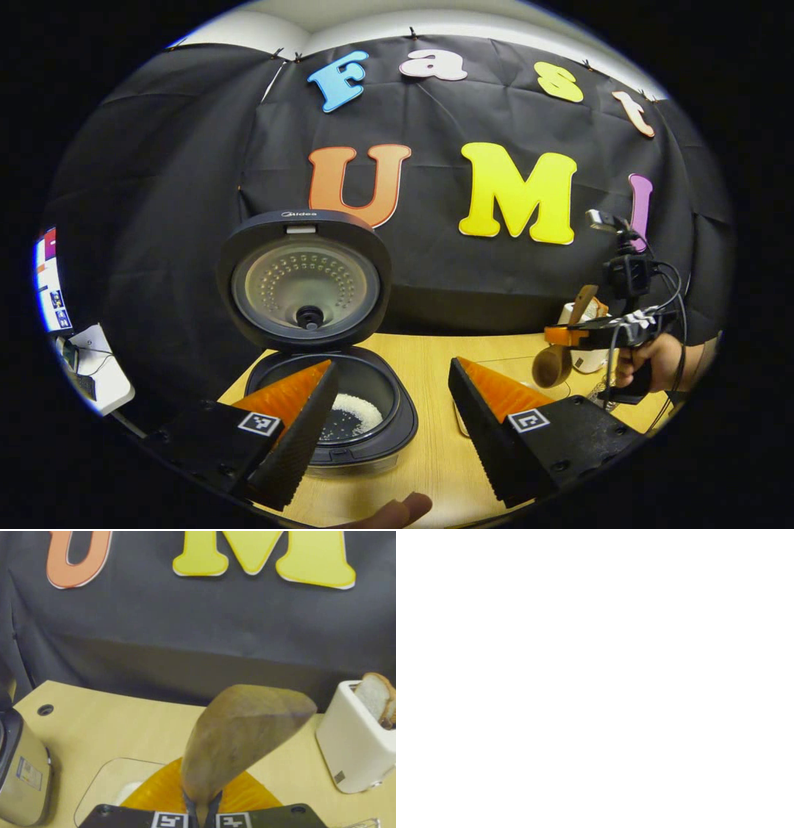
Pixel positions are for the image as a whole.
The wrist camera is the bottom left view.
The wooden spoon at 240,733 lies at roughly 7.7 centimetres from the camera.
Measured from the camera, point 254,571 is 37.7 centimetres away.
Comparing point 119,790 and point 307,642, the smaller distance from the camera belongs to point 119,790.
The Euclidean distance from the wooden spoon at 240,733 to point 162,642 measures 47.9 centimetres.
The camera's distance to point 162,642 comes out to 52.7 centimetres.
In the real scene, point 266,615 and point 71,554 are separated by 60.3 centimetres, point to point.
From where the picture was taken, point 256,765 is about 38.4 centimetres away.
